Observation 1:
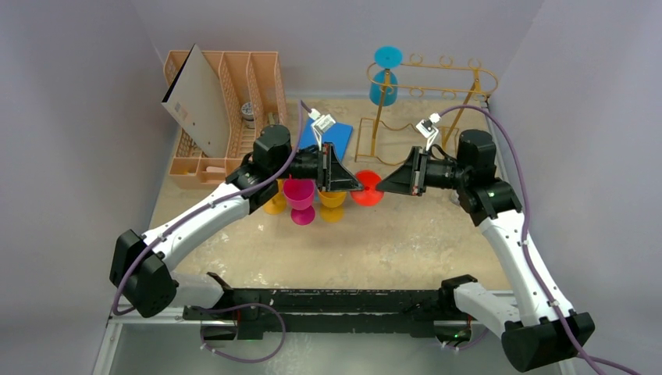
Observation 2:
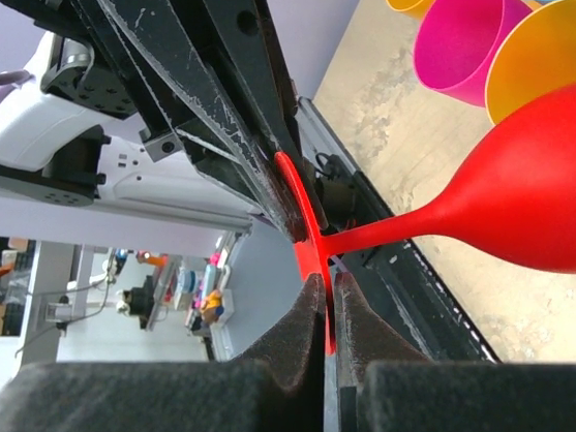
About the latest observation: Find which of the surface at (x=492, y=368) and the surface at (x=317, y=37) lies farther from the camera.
The surface at (x=317, y=37)
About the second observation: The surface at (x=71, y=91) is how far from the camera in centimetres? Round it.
33 cm
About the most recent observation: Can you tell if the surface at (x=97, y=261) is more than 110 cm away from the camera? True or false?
True
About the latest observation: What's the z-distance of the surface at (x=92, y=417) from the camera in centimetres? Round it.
3 cm
